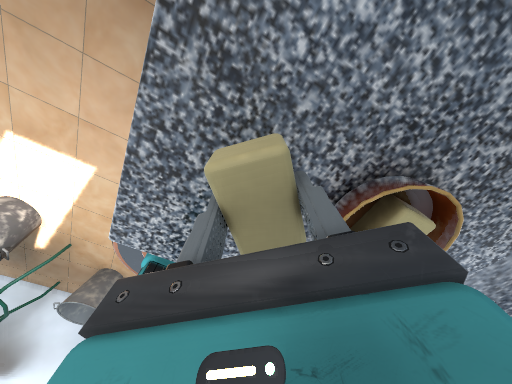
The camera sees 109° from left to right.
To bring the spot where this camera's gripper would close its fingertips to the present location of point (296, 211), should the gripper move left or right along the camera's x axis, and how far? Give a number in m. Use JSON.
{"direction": "right", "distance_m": 0.024}

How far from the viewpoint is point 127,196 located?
0.799ft

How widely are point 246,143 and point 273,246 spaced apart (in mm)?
79

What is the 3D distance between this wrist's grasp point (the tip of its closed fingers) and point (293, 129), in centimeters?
9.2

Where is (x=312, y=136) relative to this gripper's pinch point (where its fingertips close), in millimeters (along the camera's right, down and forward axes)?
(60, -61, 52)

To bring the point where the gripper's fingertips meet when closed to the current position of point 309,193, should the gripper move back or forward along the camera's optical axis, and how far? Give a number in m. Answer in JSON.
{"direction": "back", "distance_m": 0.042}

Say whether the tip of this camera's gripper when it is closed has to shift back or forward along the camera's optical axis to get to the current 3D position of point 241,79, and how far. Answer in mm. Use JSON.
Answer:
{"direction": "forward", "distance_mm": 26}

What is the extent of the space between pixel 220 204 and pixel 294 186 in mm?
50

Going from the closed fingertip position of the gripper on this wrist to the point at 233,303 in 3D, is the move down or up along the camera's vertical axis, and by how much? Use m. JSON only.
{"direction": "down", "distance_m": 0.032}

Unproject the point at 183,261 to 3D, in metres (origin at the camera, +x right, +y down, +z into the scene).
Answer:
(-0.034, 0.032, 0.086)

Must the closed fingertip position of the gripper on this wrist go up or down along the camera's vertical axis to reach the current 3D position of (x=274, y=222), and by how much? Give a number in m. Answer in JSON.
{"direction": "down", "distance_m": 0.022}

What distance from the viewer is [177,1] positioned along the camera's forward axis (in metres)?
0.152

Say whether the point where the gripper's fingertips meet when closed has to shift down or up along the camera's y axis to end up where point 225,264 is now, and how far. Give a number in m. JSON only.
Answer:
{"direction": "down", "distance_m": 0.026}

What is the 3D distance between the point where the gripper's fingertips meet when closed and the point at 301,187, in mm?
41

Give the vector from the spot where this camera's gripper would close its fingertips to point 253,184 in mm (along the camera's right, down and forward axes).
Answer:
(-5, -4, -38)

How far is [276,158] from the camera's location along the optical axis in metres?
0.107

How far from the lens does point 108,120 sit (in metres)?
1.046

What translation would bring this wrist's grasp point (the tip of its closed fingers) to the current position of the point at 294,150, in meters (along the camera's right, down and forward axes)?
(0.041, -0.048, 0.060)

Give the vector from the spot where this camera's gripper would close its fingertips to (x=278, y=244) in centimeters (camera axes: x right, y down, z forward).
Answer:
(1.4, 4.0, -1.3)

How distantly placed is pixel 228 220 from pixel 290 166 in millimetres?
57
